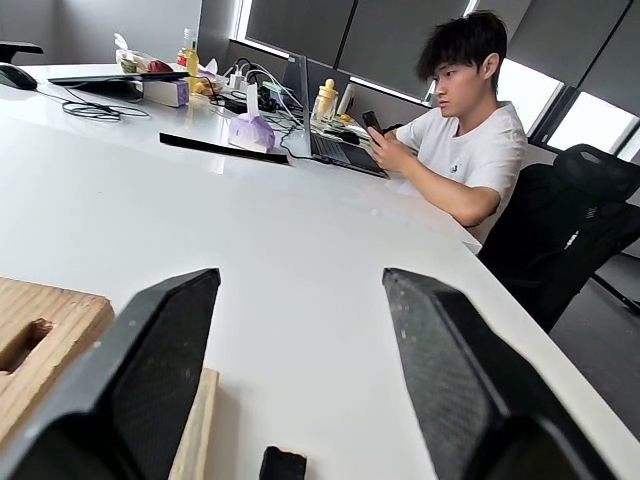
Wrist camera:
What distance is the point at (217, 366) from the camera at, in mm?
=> roughly 226 mm
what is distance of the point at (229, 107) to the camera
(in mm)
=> roughly 957 mm
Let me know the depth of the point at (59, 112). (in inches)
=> roughly 21.6 in
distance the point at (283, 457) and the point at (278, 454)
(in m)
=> roughly 0.003 m
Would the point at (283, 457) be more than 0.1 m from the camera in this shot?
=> yes
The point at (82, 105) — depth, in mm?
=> roughly 611 mm
